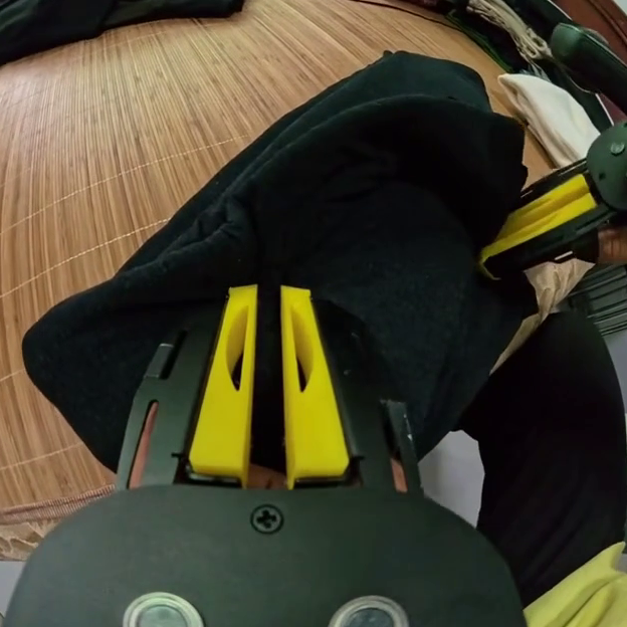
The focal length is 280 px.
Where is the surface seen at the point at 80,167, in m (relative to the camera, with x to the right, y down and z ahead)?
(-0.259, -0.167, 0.222)

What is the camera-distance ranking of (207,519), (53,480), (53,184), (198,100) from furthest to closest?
(198,100)
(53,184)
(53,480)
(207,519)

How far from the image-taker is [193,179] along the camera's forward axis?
253mm

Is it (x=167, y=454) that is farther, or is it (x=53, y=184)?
(x=53, y=184)

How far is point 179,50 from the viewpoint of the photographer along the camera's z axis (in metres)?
0.31

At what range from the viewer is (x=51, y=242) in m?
0.20

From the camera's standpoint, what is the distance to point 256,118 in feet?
0.98

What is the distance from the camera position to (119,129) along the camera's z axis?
0.24 metres

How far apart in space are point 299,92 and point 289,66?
8.4 cm

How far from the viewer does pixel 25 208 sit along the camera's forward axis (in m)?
0.19

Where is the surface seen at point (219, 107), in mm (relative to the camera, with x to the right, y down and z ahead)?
(-111, -265, 289)

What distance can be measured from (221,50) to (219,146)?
260 millimetres

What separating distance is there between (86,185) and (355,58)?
51.9 cm

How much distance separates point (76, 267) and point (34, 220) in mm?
96

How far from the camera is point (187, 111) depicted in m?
0.28

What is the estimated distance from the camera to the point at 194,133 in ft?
0.88

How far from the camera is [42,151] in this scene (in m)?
0.21

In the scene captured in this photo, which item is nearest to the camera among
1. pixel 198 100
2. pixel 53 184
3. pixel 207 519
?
pixel 207 519

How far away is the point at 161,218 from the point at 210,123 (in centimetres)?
14.9

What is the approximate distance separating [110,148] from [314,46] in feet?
1.40

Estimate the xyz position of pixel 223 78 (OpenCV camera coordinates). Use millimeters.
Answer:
(-116, -340, 307)

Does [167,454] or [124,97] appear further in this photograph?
[124,97]

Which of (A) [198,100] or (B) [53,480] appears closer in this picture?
(B) [53,480]
